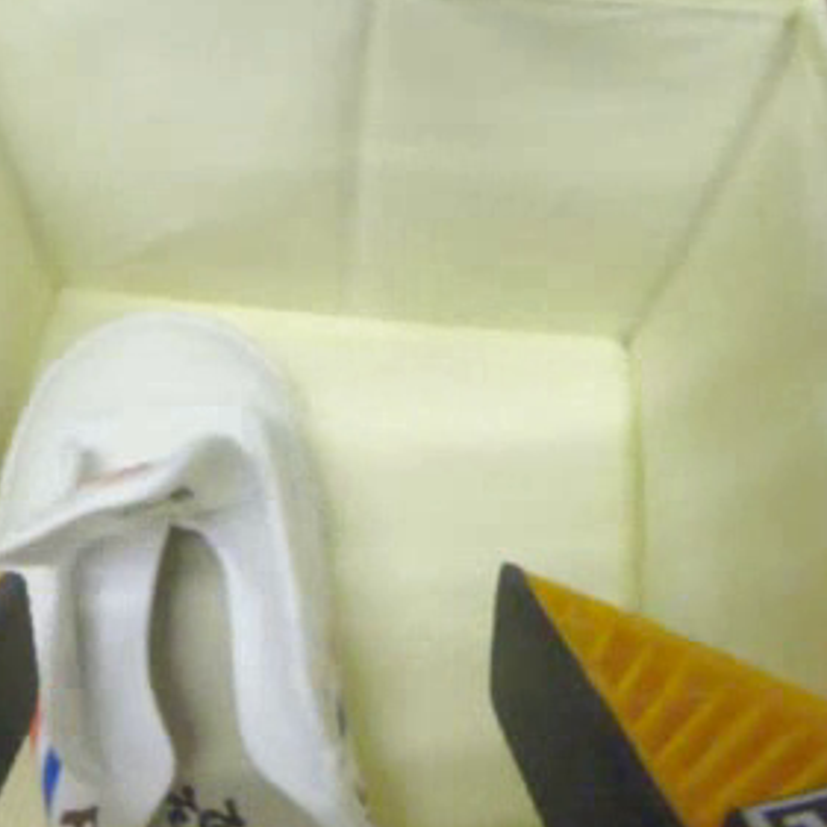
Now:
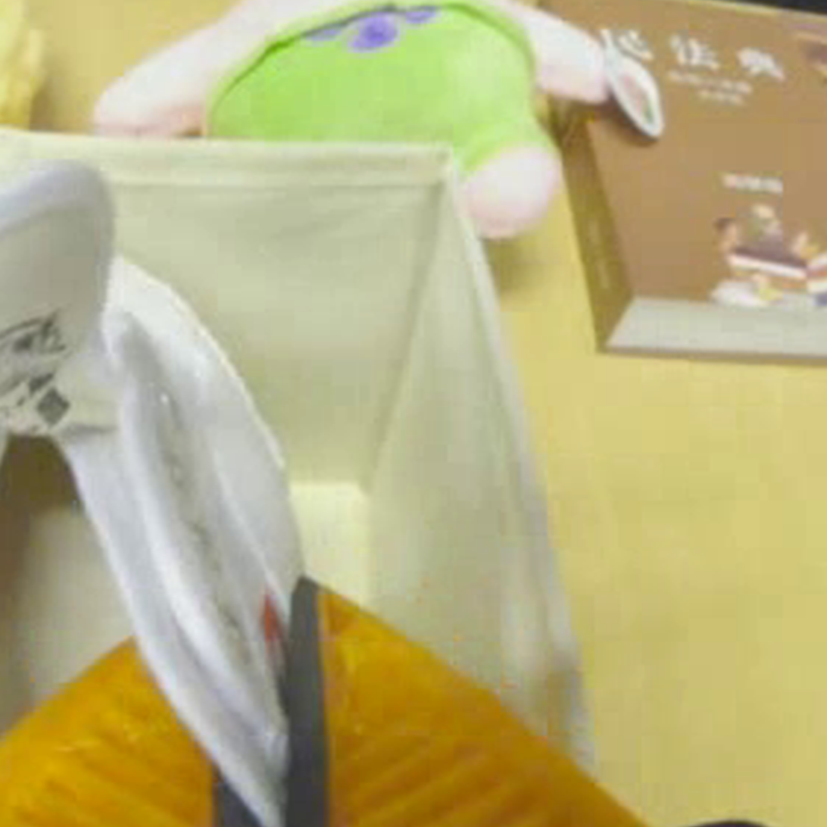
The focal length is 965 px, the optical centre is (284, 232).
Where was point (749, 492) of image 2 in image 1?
out of view
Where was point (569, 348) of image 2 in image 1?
hidden
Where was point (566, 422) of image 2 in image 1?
hidden
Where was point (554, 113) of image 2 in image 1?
out of view
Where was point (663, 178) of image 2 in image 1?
out of view
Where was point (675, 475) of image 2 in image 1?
out of view
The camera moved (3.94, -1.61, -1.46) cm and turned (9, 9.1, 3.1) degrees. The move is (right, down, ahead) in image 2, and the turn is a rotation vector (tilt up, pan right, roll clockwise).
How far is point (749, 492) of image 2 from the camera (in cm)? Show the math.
Match in image 1: out of view, so can't triangulate
Depth: about 34.5 cm
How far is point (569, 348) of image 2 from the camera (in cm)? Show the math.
Match in image 1: hidden, so can't triangulate
Depth: about 39.5 cm
